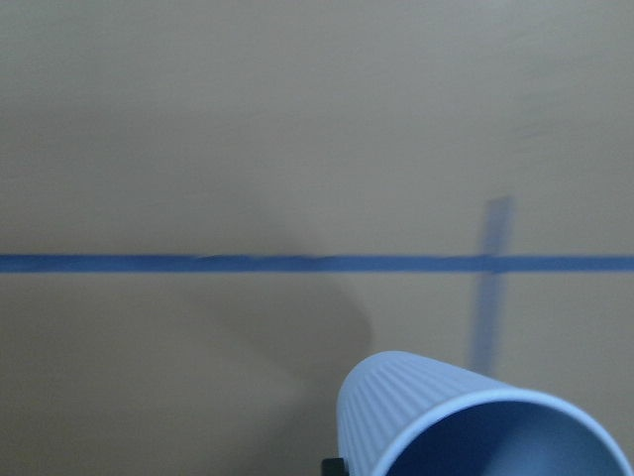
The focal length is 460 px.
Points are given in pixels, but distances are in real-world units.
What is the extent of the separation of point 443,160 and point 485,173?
2.8cm

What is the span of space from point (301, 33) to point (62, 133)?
142 millimetres

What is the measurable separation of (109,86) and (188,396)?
0.584 ft

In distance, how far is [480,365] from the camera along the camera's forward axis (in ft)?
0.944

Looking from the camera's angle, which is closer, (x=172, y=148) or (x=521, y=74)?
(x=172, y=148)

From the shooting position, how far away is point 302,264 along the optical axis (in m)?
0.269

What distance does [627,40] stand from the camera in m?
0.288

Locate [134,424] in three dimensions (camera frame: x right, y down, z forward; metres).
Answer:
(-0.105, 0.105, 0.263)

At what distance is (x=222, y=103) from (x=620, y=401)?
1.041 feet

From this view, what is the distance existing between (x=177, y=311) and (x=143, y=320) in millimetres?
20

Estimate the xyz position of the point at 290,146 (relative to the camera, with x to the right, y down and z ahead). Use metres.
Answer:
(-0.015, -0.054, 0.264)

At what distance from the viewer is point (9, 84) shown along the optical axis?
243mm

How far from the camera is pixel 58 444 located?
0.846 ft

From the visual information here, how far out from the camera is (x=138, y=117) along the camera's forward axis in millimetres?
252

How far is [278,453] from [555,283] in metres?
0.201

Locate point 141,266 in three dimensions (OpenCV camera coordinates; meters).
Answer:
(-0.098, 0.014, 0.257)

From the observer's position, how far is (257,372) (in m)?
0.270

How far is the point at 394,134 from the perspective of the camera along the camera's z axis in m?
0.272

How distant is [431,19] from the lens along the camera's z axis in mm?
270

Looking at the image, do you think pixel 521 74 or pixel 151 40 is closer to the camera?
pixel 151 40

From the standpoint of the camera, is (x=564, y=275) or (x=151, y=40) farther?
(x=564, y=275)
